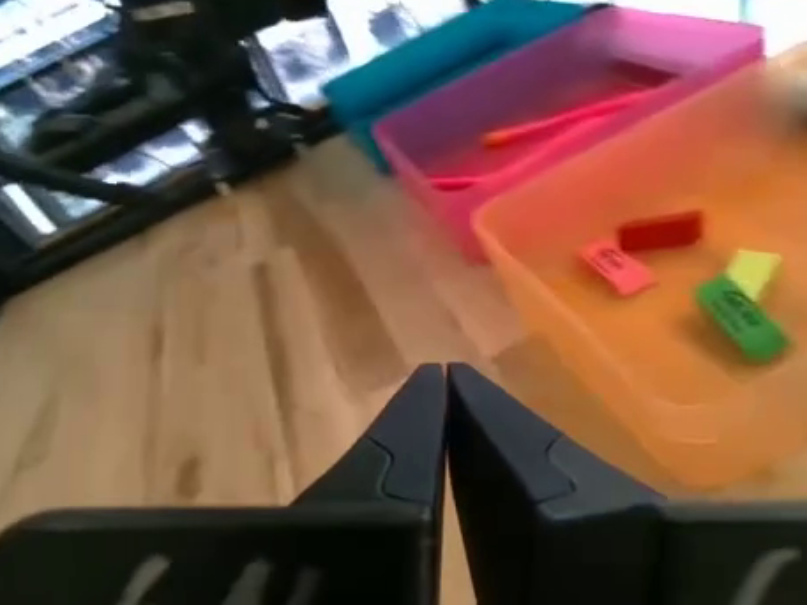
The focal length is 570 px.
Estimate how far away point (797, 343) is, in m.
0.275
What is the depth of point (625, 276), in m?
0.342
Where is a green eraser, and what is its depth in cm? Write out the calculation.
Position in the image: (735, 313)
Edges: (704, 284), (776, 355)
Apparent size = sqrt((776 - 704)^2 + (355 - 284)^2) = 101 px
True size: about 4.9 cm
Depth = focal length * true size / apparent size = 570 * 4.9 / 101 = 27.7 cm
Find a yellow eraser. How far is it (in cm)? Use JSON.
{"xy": [751, 268], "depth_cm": 31.0}
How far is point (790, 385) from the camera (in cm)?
20.2
